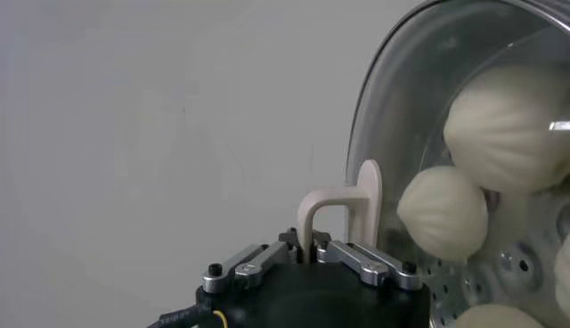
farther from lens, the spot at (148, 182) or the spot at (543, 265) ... The spot at (148, 182)
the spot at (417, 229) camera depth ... 23.7 cm
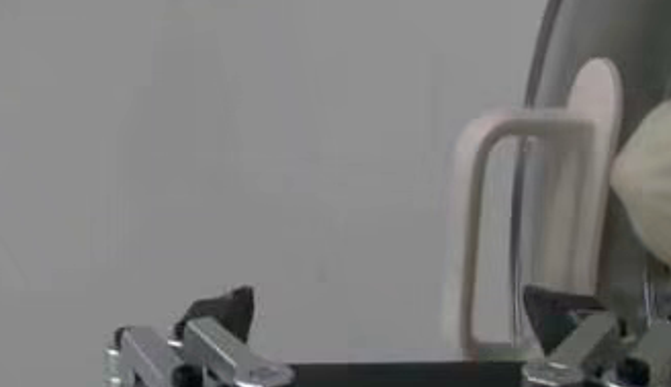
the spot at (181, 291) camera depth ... 56.1 cm
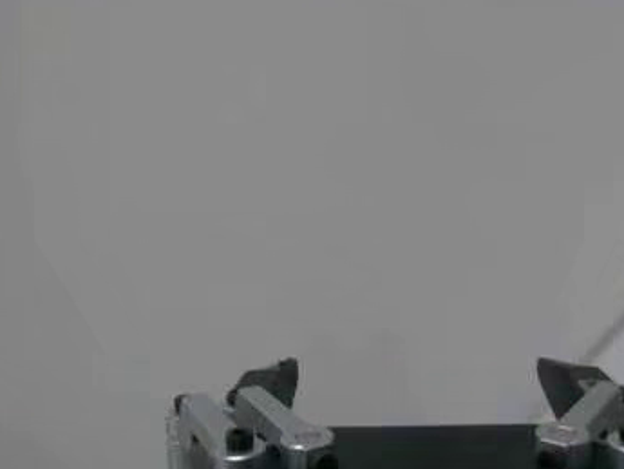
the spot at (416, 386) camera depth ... 69.4 cm
